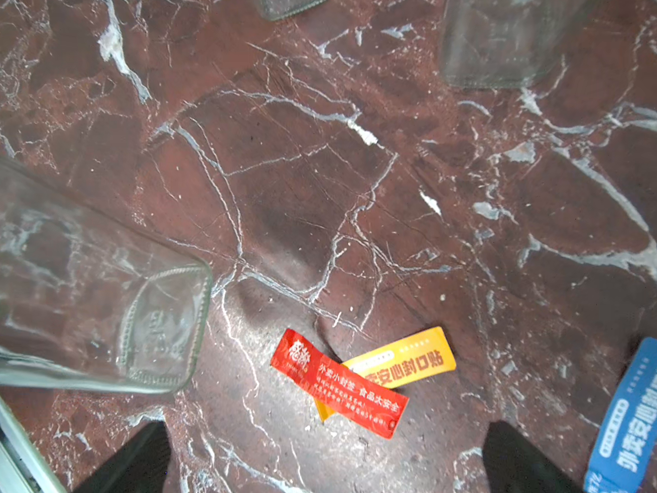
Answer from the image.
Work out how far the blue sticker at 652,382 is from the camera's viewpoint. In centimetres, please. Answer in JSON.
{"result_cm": 15.2}

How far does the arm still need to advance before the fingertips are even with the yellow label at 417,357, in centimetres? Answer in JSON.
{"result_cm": 7.4}

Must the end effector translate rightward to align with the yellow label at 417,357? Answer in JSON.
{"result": true}

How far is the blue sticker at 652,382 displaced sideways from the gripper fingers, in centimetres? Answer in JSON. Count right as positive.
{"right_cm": 14.8}

